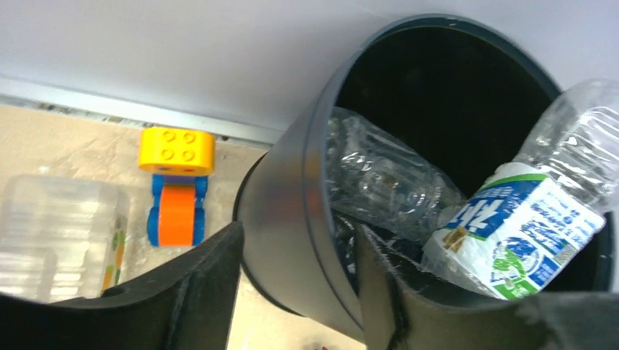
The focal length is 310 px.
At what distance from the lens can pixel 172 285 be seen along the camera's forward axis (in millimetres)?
76

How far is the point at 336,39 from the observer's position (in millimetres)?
258

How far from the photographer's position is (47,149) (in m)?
0.324

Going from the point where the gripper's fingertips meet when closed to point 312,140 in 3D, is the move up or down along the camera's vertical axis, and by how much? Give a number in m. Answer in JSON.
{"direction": "up", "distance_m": 0.043}

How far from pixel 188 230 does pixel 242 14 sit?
203 millimetres

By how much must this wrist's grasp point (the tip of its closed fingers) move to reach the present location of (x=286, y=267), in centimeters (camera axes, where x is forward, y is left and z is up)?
(6.9, 1.1, -3.8)

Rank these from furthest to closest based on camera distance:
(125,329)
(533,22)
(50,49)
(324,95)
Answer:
(50,49) → (533,22) → (324,95) → (125,329)

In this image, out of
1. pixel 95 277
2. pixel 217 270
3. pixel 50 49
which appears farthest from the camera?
pixel 50 49

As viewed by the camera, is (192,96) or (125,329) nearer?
(125,329)

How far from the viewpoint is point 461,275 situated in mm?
189

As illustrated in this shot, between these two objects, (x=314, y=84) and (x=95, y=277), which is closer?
(x=95, y=277)

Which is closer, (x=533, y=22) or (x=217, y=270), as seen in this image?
(x=217, y=270)

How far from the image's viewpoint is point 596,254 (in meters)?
0.210

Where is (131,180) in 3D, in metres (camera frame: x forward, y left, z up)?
(0.345, 0.204, -0.003)

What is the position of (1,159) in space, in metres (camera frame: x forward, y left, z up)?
(0.308, 0.311, 0.018)

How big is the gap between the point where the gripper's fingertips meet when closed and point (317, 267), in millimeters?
28

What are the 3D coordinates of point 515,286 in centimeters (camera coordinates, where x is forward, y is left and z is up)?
(17.9, -11.6, -6.3)

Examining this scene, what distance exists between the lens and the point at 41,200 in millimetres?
249

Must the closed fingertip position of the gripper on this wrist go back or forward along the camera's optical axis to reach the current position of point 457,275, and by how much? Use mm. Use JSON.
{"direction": "forward", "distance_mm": 43}

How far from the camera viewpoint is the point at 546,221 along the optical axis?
0.571 feet

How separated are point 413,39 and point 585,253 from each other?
0.189m

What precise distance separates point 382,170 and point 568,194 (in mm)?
106

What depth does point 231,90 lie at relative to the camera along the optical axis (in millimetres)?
341

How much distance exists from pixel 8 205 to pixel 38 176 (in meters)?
0.029

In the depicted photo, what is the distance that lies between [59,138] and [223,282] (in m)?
0.336

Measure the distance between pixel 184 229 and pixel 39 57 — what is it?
214 mm

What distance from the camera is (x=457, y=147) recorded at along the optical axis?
297 mm
